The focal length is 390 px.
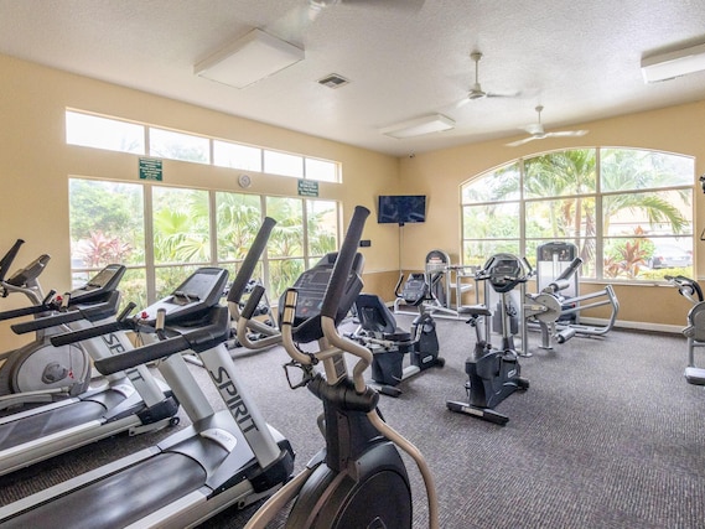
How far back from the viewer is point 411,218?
7.90 meters

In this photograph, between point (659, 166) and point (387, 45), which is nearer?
point (387, 45)

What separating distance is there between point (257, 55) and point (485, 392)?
3416 millimetres

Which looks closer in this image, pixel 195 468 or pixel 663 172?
pixel 195 468

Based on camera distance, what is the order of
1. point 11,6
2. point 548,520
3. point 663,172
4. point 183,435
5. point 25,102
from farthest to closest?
point 663,172 → point 25,102 → point 11,6 → point 183,435 → point 548,520

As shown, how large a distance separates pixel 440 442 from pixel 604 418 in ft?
4.40

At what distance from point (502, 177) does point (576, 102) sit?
2.03 m

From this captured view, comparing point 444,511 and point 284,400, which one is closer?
point 444,511

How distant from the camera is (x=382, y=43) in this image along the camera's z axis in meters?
3.49

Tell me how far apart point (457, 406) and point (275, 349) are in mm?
2815

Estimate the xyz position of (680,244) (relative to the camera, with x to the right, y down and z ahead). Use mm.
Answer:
(4659, -282, 5388)

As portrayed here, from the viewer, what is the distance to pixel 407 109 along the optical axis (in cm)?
525

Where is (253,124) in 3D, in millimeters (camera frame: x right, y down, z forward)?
(-1420, -2018, 5705)

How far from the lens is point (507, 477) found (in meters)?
2.24

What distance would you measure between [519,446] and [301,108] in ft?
14.9

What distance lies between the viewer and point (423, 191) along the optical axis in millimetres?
8029

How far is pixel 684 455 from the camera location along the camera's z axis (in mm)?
2373

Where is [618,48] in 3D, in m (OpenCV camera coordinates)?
(2.48, -2.01, 3.56)

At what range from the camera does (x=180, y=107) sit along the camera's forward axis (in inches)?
194

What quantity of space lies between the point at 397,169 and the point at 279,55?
521cm

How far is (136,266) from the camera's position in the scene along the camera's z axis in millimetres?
4723

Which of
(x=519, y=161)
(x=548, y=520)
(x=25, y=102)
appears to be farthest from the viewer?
(x=519, y=161)

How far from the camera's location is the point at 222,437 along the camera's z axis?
2.38 metres
